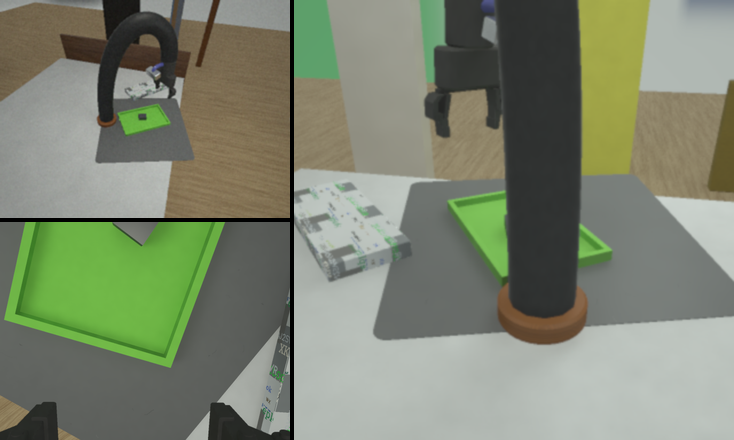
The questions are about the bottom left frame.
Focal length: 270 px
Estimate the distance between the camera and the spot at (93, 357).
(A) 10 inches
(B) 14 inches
(A) 10 inches
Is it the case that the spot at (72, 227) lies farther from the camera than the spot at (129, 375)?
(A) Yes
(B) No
(B) No
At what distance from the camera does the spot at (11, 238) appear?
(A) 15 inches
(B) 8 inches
(B) 8 inches
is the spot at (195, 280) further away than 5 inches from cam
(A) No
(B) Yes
(B) Yes
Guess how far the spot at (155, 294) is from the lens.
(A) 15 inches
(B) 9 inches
(B) 9 inches
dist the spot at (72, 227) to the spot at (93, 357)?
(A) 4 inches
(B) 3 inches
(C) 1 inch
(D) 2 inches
(A) 4 inches
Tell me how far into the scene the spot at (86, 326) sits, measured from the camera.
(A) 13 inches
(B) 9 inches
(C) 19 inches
(B) 9 inches
